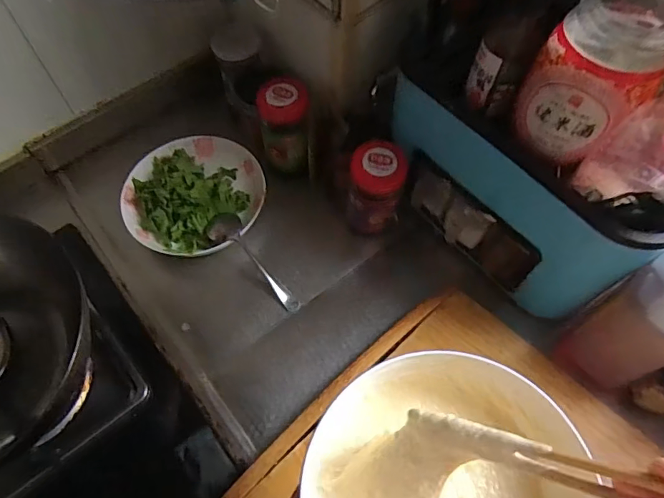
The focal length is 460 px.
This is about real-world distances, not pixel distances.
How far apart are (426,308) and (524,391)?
25.0 cm

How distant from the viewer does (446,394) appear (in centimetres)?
31.8

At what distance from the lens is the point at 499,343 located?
1.716 feet

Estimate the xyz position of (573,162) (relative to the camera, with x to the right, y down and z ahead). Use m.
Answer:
(0.214, -0.074, 0.443)

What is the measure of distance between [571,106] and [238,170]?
16.50 inches

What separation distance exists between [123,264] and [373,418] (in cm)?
44.8

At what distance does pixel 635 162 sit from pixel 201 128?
0.68 metres

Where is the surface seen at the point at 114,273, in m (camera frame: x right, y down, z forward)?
(-0.292, 0.035, 0.605)

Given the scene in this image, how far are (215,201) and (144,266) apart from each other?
13.4 centimetres

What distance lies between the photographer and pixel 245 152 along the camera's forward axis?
0.66 meters

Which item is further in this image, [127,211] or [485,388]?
[127,211]

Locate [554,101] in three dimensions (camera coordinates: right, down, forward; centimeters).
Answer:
(18.4, -11.9, 41.8)

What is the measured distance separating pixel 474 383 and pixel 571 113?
24.6 centimetres

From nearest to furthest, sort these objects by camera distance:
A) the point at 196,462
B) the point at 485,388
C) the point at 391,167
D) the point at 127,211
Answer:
the point at 485,388 < the point at 196,462 < the point at 391,167 < the point at 127,211

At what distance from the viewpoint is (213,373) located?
53.3cm

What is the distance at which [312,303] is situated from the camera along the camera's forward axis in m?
0.58

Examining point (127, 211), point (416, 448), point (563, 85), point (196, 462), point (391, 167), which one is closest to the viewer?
point (416, 448)

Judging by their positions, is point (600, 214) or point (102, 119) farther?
point (102, 119)

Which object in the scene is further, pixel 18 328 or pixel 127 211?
pixel 127 211

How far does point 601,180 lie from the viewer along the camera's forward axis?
17.17 inches

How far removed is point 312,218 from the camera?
0.65 metres

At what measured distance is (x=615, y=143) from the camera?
40.6 cm

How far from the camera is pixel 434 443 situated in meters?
0.26
